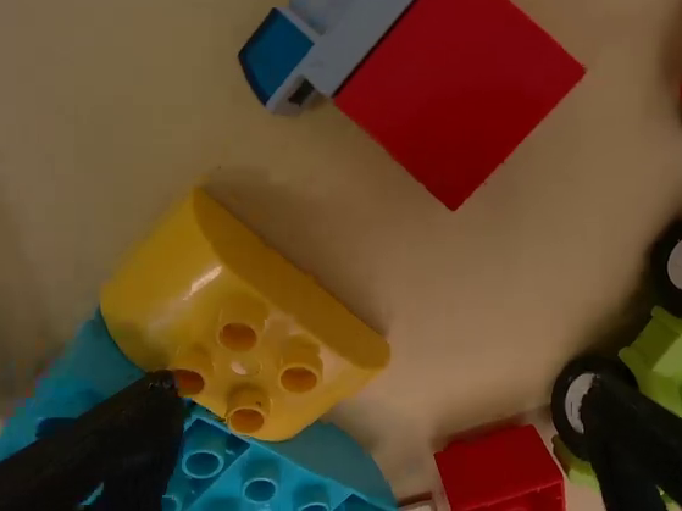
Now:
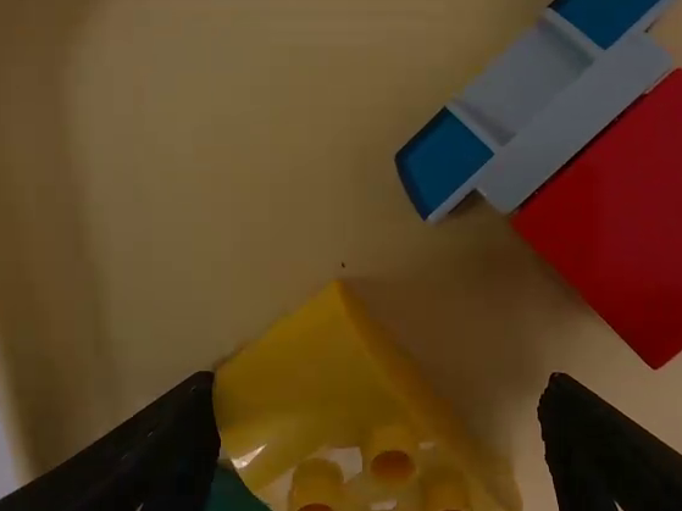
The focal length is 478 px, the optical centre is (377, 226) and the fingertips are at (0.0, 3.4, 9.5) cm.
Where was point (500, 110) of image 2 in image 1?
[326, 7]
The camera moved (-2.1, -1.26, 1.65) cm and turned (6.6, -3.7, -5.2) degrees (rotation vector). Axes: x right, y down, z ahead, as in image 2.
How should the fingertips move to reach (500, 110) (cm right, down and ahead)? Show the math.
Match in image 1: (326, 7)
Lens distortion: small
Without the rotation = (326, 7) rotated by (-6.6, 3.7, 5.2) degrees = (375, 69)
Disparity in x = 375 − 500 = -125 px
Pixels from centre = 375 − 377 = -2 px
Depth = (focal length × move right − pixels from centre × move ahead) ÷ disparity = (478 × (-2.1) − (-2) × 1.65) ÷ (-125) = (-1003.8 − (-3.3)) ÷ (-125) = -1000.5 ÷ (-125) = 8.0 cm
Right of the camera = (x − centre x) × depth ÷ focal length = (500 − 377) × 8.0 ÷ 478 = 2.1 cm
Down from the camera = (y − centre y) × depth ÷ focal length = (110 − 226) × 8.0 ÷ 478 = -1.9 cm
From the fingertips = (right, down, depth) − fingertips = (2.1, -1.9, 8.0) − (0.0, 3.4, 9.5) = (2.1, -5.3, -1.5) cm
If I closed now, would that point be between the fingertips? no
